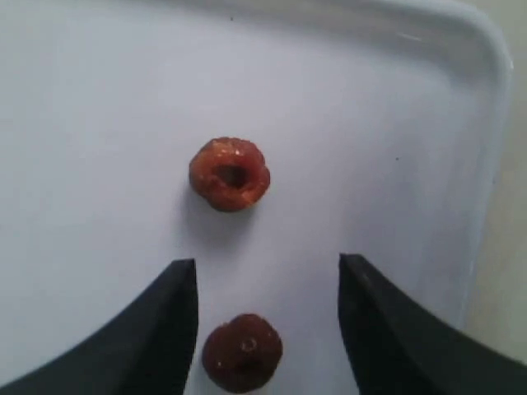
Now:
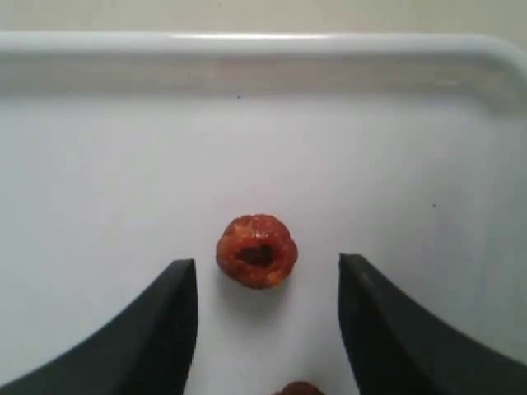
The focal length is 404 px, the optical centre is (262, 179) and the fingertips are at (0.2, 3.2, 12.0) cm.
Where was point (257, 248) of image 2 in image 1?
[234, 166]
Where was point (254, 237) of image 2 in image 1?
[233, 154]
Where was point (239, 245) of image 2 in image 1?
[217, 160]
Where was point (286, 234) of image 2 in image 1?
[262, 159]
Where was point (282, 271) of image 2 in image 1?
[256, 193]
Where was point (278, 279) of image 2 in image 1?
[250, 200]
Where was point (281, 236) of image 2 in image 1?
[258, 158]
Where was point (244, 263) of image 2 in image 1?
[218, 179]
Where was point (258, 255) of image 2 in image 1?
[234, 173]
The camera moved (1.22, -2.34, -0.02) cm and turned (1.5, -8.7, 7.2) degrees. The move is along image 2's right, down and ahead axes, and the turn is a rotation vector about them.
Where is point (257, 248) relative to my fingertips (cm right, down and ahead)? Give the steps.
In image 1: (234, 166)
Lens distortion: small
Without the rotation = (234, 166) rotated by (-1.5, 8.7, -7.2) degrees = (295, 176)
Shift in y = 176 - 248 = -72 px
Pixels from centre = 176 - 179 = -3 px
Depth = (focal length * move down - pixels from centre * move ahead) / shift = (404 * (-2.34) - (-3) * (-0.02)) / (-72) = (-945.36 - 0.06) / (-72) = -945.42 / (-72) = 13.1 cm
Right of the camera = (x - centre x) * depth / focal length = (257 - 262) * 13.1 / 404 = -0.2 cm
Down from the camera = (y - centre y) * depth / focal length = (248 - 179) * 13.1 / 404 = 2.2 cm
From the fingertips = (right, down, depth) - fingertips = (-0.2, 2.2, 13.1) - (0.2, 3.2, 12.0) = (-0.4, -1.0, 1.1) cm
If I closed now, would that point be between the fingertips? maybe
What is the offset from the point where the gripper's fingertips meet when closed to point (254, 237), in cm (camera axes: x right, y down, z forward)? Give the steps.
In image 1: (233, 154)
Lens distortion: small
Without the rotation = (233, 154) rotated by (-1.5, 8.7, -7.2) degrees = (292, 165)
Shift in y = 165 - 237 = -72 px
Pixels from centre = 165 - 179 = -14 px
Depth = (focal length * move down - pixels from centre * move ahead) / shift = (404 * (-2.34) - (-14) * (-0.02)) / (-72) = (-945.36 - 0.28) / (-72) = -945.64 / (-72) = 13.1 cm
Right of the camera = (x - centre x) * depth / focal length = (254 - 262) * 13.1 / 404 = -0.3 cm
Down from the camera = (y - centre y) * depth / focal length = (237 - 179) * 13.1 / 404 = 1.9 cm
From the fingertips = (right, down, depth) - fingertips = (-0.3, 1.9, 13.1) - (0.2, 3.2, 12.0) = (-0.5, -1.3, 1.1) cm
If I closed now, would that point be between the fingertips? no
